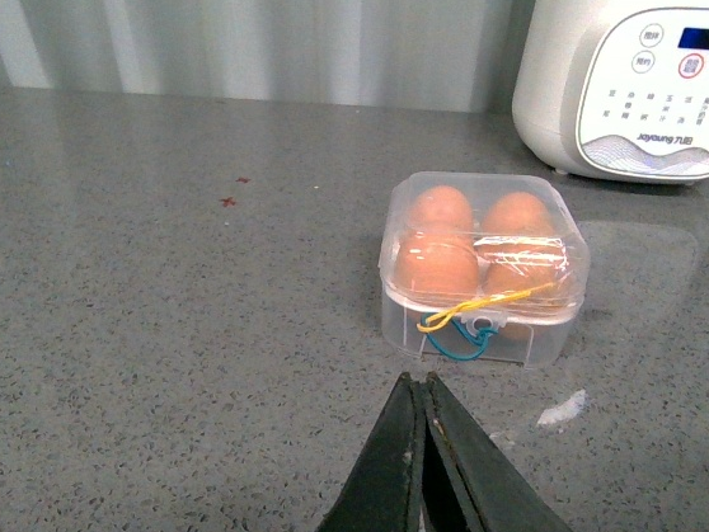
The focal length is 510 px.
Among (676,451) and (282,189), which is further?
(282,189)

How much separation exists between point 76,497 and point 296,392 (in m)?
0.09

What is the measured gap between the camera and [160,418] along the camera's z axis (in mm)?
219

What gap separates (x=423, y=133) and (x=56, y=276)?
42.7 centimetres

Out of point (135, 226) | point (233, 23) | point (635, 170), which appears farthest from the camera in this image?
point (233, 23)

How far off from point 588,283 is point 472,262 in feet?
0.43

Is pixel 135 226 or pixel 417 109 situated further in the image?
pixel 417 109

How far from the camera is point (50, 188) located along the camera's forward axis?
428mm

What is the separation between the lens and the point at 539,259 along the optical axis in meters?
0.24

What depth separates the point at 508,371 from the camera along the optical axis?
253mm

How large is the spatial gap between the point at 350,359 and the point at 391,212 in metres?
0.09

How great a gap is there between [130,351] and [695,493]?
10.28 inches

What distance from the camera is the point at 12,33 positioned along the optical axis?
69.4 centimetres

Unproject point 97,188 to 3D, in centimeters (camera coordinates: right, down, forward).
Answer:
(-21.5, -6.5, 42.9)

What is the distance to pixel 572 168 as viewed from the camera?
1.556 ft

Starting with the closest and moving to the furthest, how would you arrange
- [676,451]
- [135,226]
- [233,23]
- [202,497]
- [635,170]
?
1. [202,497]
2. [676,451]
3. [135,226]
4. [635,170]
5. [233,23]

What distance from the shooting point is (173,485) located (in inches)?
7.52

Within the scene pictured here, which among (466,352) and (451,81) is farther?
(451,81)

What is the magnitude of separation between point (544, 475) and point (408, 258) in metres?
0.11

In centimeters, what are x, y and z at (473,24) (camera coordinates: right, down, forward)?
(15.1, -30.7, 64.9)

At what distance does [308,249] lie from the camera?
13.82 inches

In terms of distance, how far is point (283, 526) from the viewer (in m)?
0.18

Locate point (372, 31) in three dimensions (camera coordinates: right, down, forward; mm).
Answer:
(24, -303, 662)
